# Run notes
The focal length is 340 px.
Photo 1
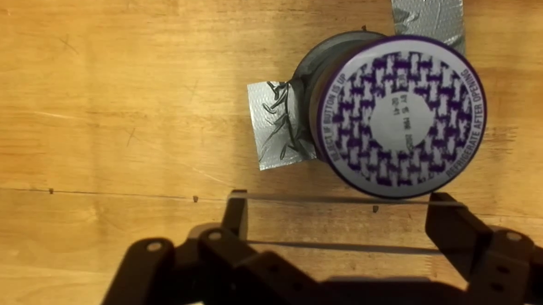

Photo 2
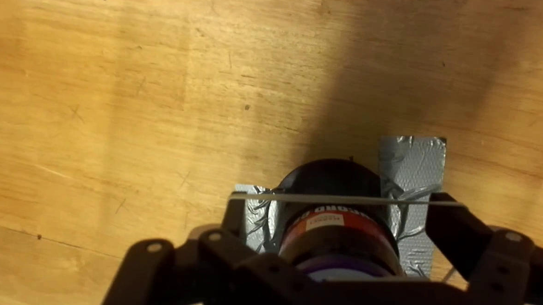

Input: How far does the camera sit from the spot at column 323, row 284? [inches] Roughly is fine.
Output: 3 in
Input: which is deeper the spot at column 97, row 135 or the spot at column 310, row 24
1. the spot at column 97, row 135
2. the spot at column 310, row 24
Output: 1.
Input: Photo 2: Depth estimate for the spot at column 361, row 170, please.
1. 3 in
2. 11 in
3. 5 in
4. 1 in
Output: 2.
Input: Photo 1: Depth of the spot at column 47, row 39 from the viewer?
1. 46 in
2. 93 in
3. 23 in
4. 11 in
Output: 4.
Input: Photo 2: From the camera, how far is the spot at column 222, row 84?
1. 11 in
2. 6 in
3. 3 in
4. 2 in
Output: 1.
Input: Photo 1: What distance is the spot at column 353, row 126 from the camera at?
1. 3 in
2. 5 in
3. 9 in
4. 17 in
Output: 2.
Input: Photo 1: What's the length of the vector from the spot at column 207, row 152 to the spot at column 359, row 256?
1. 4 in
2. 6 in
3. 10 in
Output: 2.
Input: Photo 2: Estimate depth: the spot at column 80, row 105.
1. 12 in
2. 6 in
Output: 1.
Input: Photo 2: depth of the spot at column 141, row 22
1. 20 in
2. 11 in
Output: 2.
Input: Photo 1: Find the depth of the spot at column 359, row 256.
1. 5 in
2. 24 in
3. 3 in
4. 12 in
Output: 4.
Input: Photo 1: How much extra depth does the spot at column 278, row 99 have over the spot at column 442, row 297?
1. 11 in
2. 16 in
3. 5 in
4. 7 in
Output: 4.
